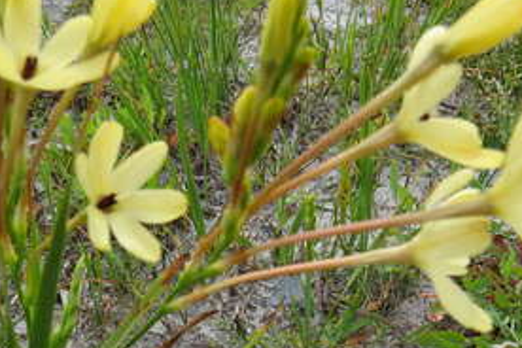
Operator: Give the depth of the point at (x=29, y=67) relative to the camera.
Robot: approx. 21.3 cm
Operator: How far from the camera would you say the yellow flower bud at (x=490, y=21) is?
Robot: approx. 19.7 cm
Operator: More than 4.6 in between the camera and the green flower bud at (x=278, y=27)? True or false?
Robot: true
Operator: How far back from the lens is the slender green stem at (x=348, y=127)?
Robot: approx. 21.1 cm
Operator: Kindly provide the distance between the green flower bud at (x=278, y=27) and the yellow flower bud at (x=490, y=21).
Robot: approx. 5.0 cm
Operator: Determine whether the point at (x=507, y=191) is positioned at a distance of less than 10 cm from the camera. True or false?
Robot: false
